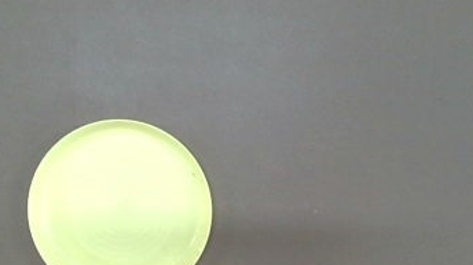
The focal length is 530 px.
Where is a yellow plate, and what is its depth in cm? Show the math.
Location: (120, 212)
Opposite edges: (28, 210), (211, 210)
Apparent span = 211 - 28 = 183 px
Physical span: about 18.7 cm
Distance = focal length * physical span / apparent span = 530 * 18.7 / 183 = 54.2 cm
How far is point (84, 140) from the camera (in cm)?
54.4
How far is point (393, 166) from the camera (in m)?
0.546
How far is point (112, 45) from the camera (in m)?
0.533
